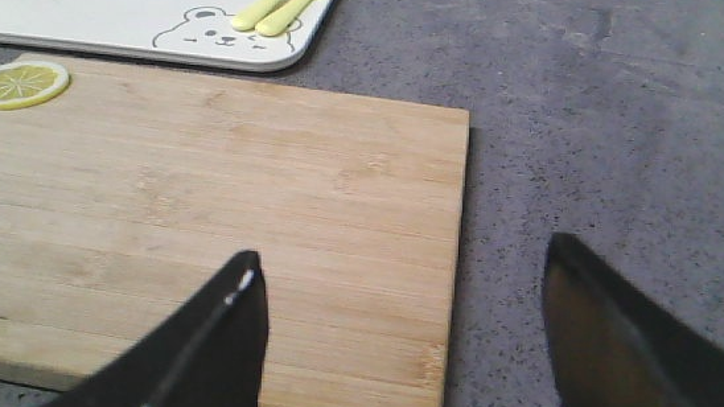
Q1. How far in the gripper's pointing direction does the wooden cutting board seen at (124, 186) lie beyond the fingertips? A rough figure will do. Reply in plain English.
A1. Approximately 22 cm.

Q2. Left of the end effector or right of it, where's the wooden cutting board? Reply in plain English.
A2. Left, that's it.

